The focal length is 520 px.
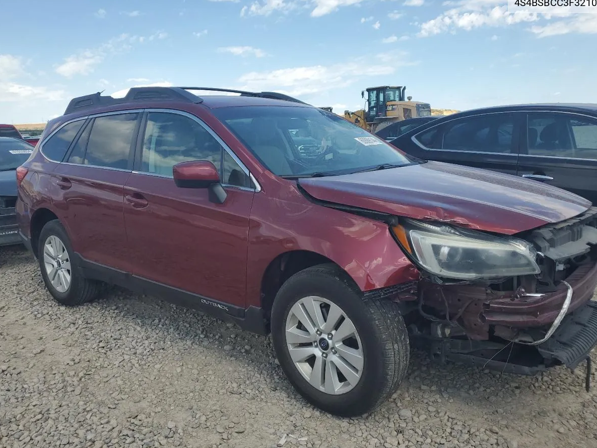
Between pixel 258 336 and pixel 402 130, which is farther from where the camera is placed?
pixel 402 130

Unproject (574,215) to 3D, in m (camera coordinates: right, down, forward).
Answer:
(1.50, -0.04, 2.80)

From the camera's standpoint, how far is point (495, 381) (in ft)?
10.4

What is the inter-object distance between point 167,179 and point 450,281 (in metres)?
2.05

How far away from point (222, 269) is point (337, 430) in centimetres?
118

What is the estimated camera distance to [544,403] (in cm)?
291

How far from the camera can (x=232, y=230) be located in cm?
316

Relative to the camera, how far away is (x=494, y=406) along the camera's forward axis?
2.93 meters

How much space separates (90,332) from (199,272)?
1.44m

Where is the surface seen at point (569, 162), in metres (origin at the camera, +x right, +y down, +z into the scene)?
(2.65, -0.60, 5.04)

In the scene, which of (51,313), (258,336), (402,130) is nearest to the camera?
(258,336)

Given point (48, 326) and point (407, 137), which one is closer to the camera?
point (48, 326)

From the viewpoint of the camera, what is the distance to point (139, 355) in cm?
377

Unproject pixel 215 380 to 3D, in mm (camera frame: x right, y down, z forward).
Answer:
(-536, 1017, 3350)

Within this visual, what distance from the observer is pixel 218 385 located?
3.30 meters

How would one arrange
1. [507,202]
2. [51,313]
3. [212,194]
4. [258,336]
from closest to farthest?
[507,202] < [212,194] < [258,336] < [51,313]

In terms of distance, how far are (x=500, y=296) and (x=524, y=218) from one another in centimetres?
40

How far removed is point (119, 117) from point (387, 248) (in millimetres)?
2662

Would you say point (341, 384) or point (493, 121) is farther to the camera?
point (493, 121)

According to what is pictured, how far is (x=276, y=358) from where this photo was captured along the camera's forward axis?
3.28 meters

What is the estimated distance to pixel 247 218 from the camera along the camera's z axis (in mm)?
3080

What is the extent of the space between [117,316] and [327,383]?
2439 millimetres

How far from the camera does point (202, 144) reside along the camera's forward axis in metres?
3.47
